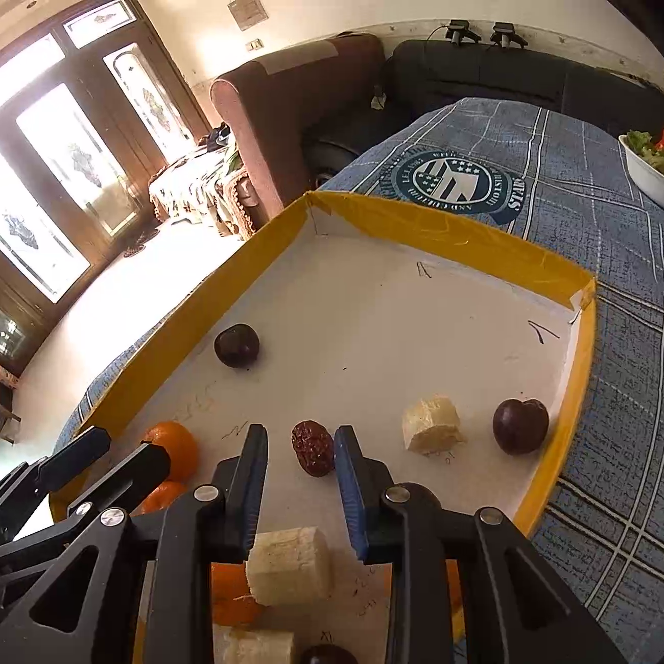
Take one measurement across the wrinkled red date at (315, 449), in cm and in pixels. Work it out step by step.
True size ≈ 3.0 cm
Edges: (304, 420), (325, 475)
Size in the image = √((325 - 304)² + (475 - 420)²) = 59 px
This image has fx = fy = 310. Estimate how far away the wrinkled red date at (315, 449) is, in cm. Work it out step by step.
Distance = focal length · true size / size in the image = 310 · 3.0 / 59 = 15.8 cm
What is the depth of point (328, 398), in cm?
17.7
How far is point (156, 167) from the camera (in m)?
2.40
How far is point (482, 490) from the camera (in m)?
0.12
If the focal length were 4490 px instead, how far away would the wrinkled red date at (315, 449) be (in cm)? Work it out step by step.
Distance = focal length · true size / size in the image = 4490 · 3.0 / 59 = 228.3 cm
